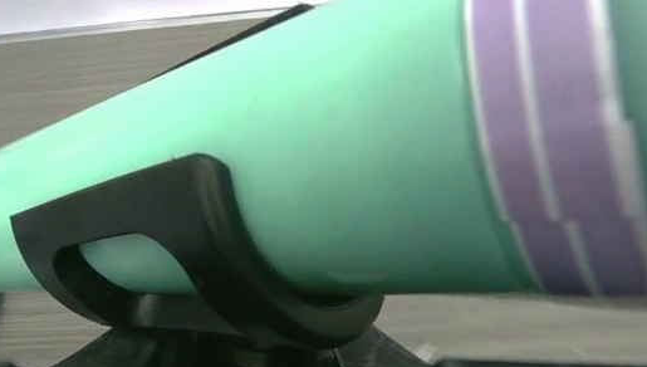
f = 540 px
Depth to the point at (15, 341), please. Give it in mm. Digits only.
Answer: 299
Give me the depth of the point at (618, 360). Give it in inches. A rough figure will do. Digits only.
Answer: 12
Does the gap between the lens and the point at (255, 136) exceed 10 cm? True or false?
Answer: False
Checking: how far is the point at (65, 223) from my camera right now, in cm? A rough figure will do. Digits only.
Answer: 8
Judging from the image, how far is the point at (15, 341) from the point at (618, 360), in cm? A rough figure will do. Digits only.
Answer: 33
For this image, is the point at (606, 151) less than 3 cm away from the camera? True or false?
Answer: False
